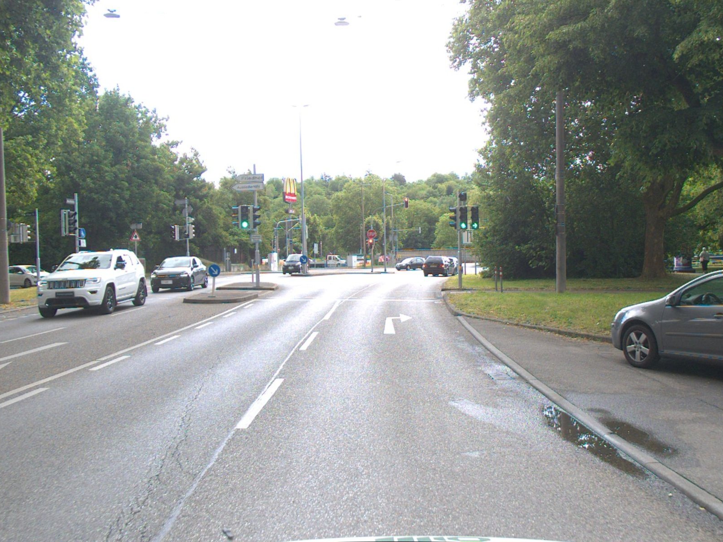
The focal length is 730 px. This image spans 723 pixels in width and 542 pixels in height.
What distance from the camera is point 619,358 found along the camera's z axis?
1125 centimetres

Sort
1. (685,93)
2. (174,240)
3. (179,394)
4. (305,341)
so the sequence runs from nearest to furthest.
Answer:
(179,394)
(305,341)
(685,93)
(174,240)

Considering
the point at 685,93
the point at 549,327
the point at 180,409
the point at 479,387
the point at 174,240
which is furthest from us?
the point at 174,240

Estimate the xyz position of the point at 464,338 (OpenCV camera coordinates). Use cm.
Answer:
(206, 128, 1452)

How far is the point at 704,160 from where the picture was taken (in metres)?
18.7

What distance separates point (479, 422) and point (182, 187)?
61210mm

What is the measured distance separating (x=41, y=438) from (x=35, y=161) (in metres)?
35.6

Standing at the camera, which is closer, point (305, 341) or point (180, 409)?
point (180, 409)

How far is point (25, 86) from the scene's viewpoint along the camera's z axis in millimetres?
23126

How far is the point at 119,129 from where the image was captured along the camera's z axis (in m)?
60.4

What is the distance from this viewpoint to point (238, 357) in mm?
11927

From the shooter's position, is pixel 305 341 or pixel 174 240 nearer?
pixel 305 341

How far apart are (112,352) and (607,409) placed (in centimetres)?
843

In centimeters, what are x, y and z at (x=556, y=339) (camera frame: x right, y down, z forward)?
(368, 124, 1366)

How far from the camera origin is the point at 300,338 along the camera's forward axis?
47.4 ft

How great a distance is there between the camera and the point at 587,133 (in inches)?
1073

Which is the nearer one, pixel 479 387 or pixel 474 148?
pixel 479 387

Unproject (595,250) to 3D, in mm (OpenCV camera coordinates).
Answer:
(11787, -967, 36217)

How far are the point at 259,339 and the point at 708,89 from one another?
11.9 meters

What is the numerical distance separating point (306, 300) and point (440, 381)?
52.5 ft

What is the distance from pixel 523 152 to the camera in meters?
29.4

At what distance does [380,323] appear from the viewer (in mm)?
17467

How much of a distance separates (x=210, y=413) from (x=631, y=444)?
4.11m
